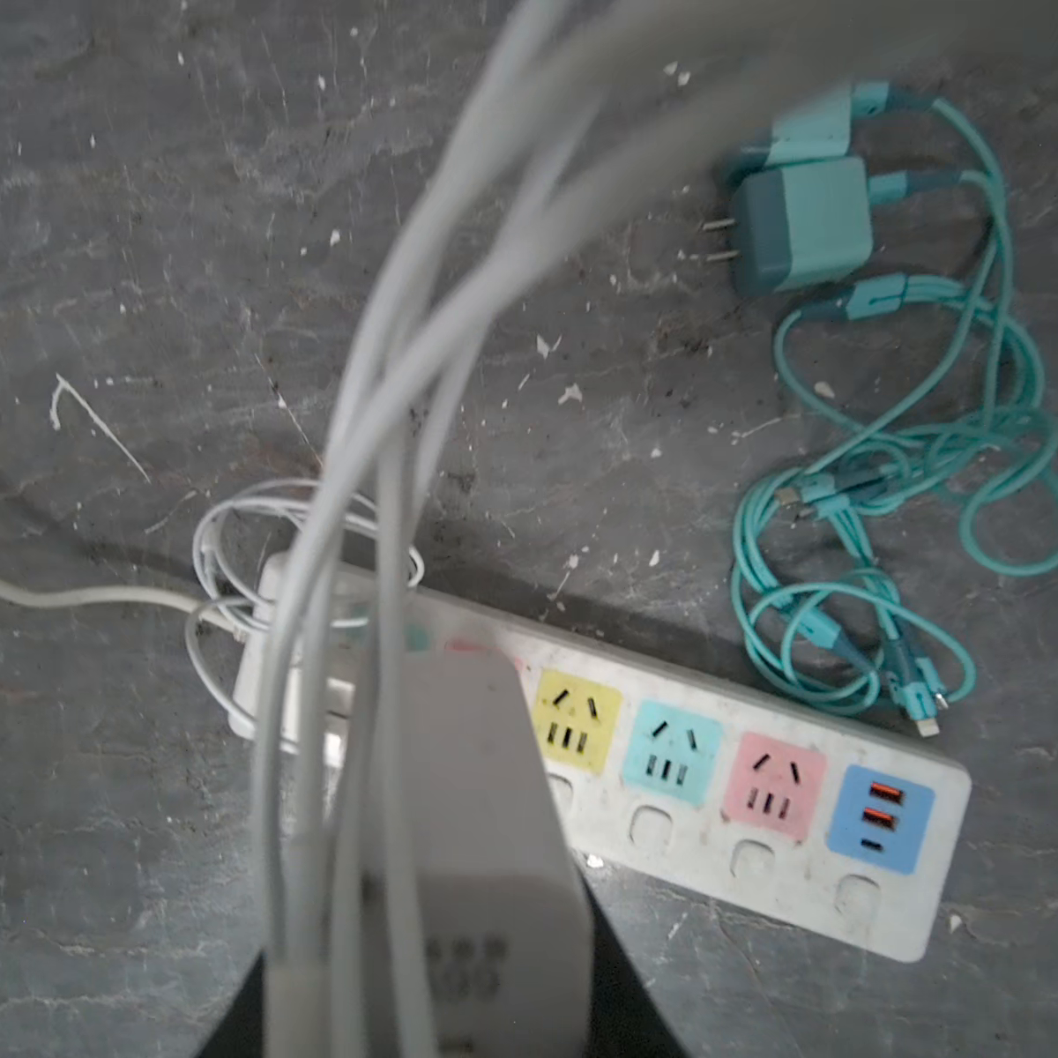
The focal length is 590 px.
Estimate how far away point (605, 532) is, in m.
0.275
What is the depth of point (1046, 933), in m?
0.260
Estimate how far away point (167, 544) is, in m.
0.295
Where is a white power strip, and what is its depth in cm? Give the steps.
Position in the image: (778, 806)
Opposite edges: (636, 868), (701, 673)
Size in pixels = sqrt((701 - 636)^2 + (868 - 673)^2) = 206 px
Real size ≈ 8.0 cm
Depth = focal length * real size / size in pixels = 590 * 8.0 / 206 = 22.9 cm
